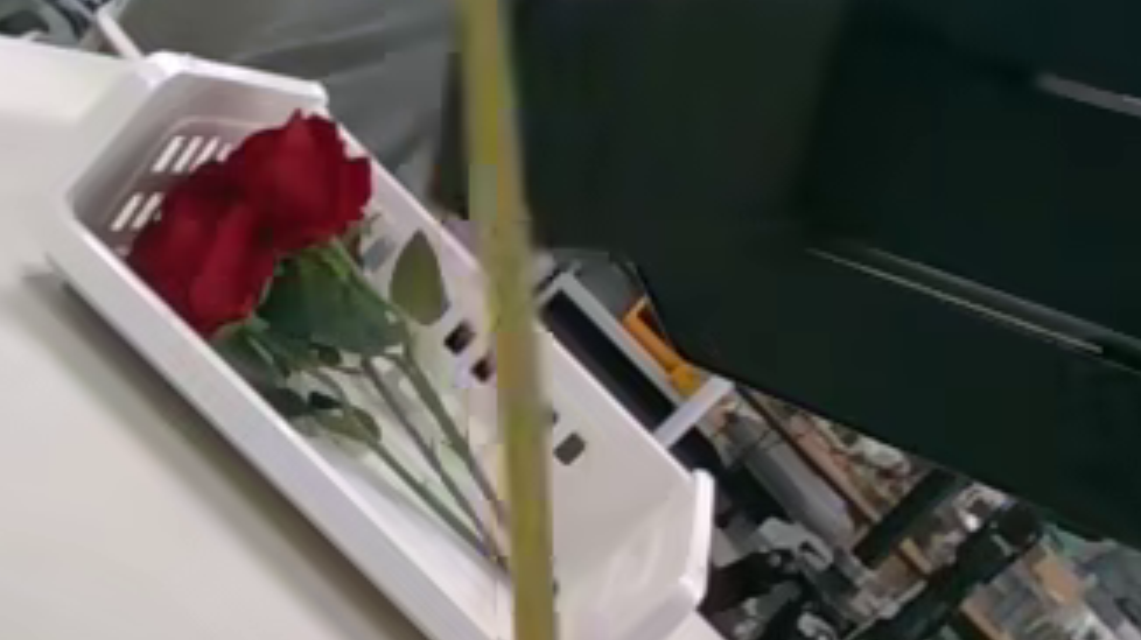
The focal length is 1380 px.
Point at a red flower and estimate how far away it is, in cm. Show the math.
Location: (211, 246)
Edge pixels: (208, 166), (283, 253)
Apparent span = √((283 − 208)² + (253 − 166)²) = 115 px
Actual span ≈ 5.9 cm
Distance from the camera = focal length × actual span / apparent span = 1380 × 5.9 / 115 = 70.8 cm
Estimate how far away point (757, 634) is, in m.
1.399
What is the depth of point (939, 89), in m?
0.155
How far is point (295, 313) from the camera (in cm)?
73.2
